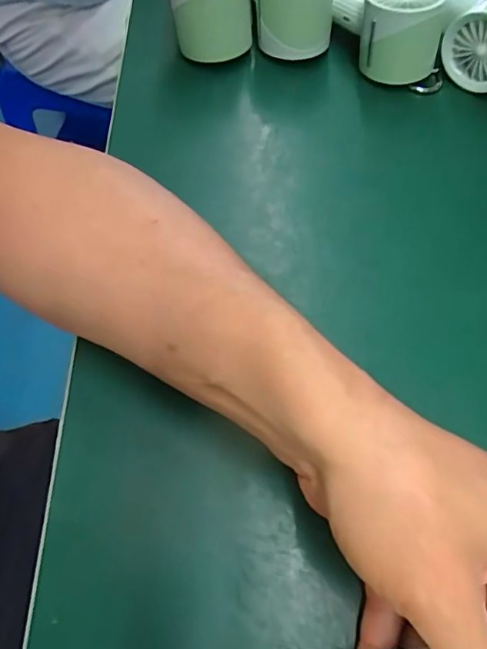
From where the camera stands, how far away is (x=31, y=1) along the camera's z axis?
0.66 m

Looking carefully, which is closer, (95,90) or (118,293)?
(118,293)

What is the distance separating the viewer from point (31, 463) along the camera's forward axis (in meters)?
0.43

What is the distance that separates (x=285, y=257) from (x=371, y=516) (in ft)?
0.64

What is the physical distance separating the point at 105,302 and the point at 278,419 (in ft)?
0.33

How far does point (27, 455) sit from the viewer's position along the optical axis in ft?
1.43

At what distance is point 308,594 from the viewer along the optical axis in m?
0.24

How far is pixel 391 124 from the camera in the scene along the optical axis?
38.2 centimetres

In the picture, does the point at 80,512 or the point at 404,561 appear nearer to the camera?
the point at 404,561

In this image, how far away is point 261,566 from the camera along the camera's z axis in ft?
0.81

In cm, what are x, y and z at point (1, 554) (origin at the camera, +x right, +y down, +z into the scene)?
(-18.5, 17.5, 40.6)

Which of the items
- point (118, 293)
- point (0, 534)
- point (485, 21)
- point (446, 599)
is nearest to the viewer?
point (446, 599)

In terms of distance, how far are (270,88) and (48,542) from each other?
0.37 meters

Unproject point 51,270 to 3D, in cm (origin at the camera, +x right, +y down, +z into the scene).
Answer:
(-9.5, -2.8, 25.1)

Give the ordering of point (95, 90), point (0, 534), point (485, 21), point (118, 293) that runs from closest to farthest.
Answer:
1. point (118, 293)
2. point (485, 21)
3. point (0, 534)
4. point (95, 90)

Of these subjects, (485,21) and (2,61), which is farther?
(2,61)

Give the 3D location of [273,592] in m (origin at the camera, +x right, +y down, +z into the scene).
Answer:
(0.014, 0.123, 0.241)

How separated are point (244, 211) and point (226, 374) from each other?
0.530 feet

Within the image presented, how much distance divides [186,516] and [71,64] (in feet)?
2.42

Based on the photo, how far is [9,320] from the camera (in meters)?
1.18

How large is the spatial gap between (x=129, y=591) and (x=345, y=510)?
12.0 centimetres

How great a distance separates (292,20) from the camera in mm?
375

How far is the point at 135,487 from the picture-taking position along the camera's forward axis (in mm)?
263
